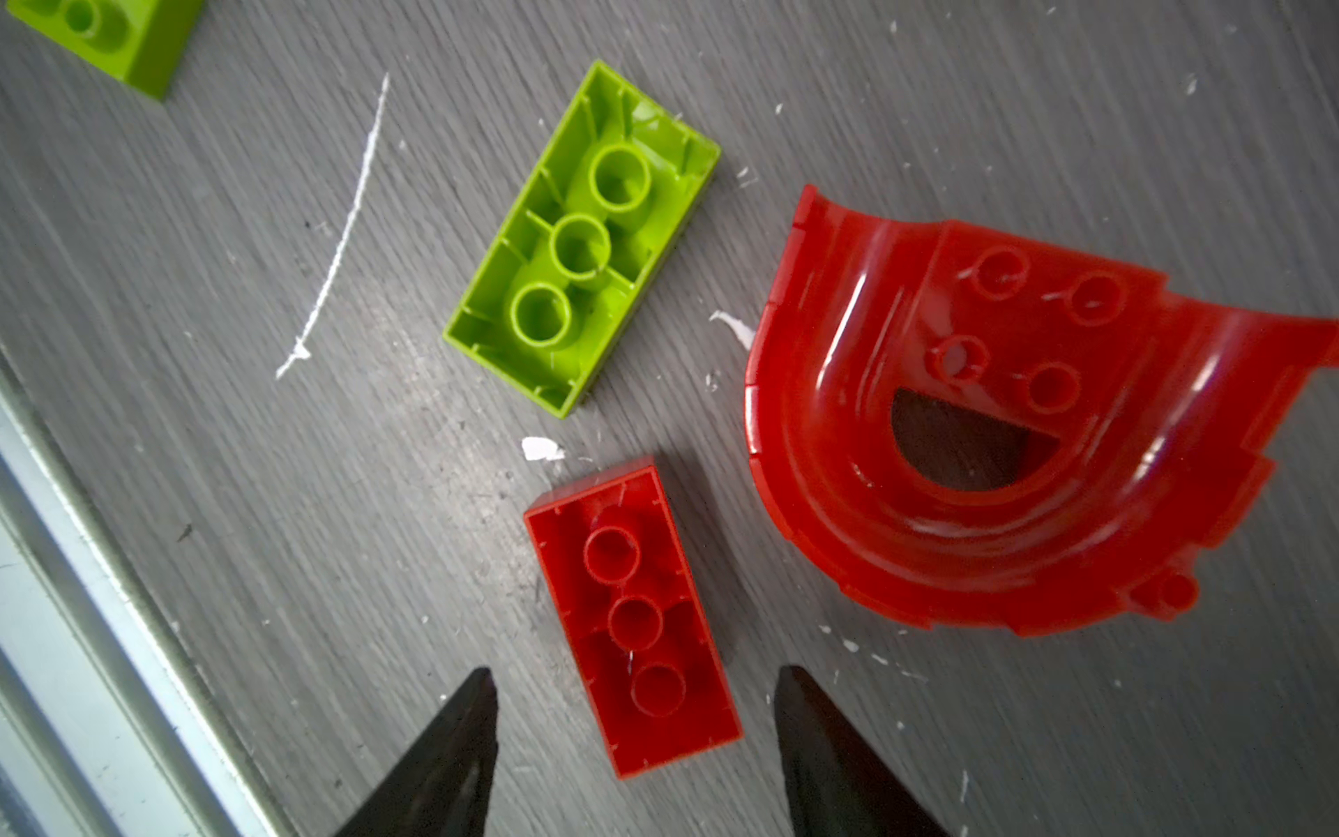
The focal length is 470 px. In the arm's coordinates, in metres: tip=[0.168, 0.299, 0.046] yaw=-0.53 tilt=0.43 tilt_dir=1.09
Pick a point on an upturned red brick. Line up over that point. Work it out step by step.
Upturned red brick: at (638, 630)
Where the gripper would land: (653, 657)
Offset right in the image ≈ -0.003 m
Offset up in the image ≈ 0.005 m
Image right, in the arm's axes = (cos(yaw), sin(yaw)) = (cos(-0.53), sin(-0.53)) = (0.863, -0.506)
Image up, in the arm's axes = (-sin(yaw), cos(yaw)) = (0.506, 0.863)
Move = offset right · image right + offset up · image up = -0.003 · (0.863, -0.506) + 0.005 · (0.506, 0.863) = (0.000, 0.006) m
Goal = tip + move = (0.168, 0.299) + (0.000, 0.006) = (0.168, 0.305) m
Length of the move = √(0.000² + 0.006²) = 0.006 m
Lined up before moving (within 0.02 m)? 0.006 < 0.02, so yes
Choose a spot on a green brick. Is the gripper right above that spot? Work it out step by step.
Green brick: at (579, 238)
Where the gripper would land: (653, 657)
Offset right in the image ≈ -0.018 m
Offset up in the image ≈ 0.088 m
Image right, in the arm's axes = (cos(yaw), sin(yaw)) = (cos(-0.53), sin(-0.53)) = (0.863, -0.506)
Image up, in the arm's axes = (-sin(yaw), cos(yaw)) = (0.506, 0.863)
Move = offset right · image right + offset up · image up = -0.018 · (0.863, -0.506) + 0.088 · (0.506, 0.863) = (0.029, 0.085) m
Goal = tip + move = (0.168, 0.299) + (0.029, 0.085) = (0.197, 0.384) m
Length of the move = √(0.029² + 0.085²) = 0.090 m
Lined up (within 0.02 m)? 0.090 ≥ 0.02, so no
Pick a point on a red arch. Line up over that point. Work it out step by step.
Red arch: at (978, 434)
Where the gripper would land: (653, 657)
Offset right in the image ≈ 0.085 m
Offset up in the image ≈ 0.047 m
Image right, in the arm's axes = (cos(yaw), sin(yaw)) = (cos(-0.53), sin(-0.53)) = (0.863, -0.506)
Image up, in the arm's axes = (-sin(yaw), cos(yaw)) = (0.506, 0.863)
Move = offset right · image right + offset up · image up = 0.085 · (0.863, -0.506) + 0.047 · (0.506, 0.863) = (0.097, -0.002) m
Goal = tip + move = (0.168, 0.299) + (0.097, -0.002) = (0.265, 0.297) m
Length of the move = √(0.097² + (-0.002)²) = 0.097 m
Lined up before moving (within 0.02 m)? 0.097 ≥ 0.02, so no
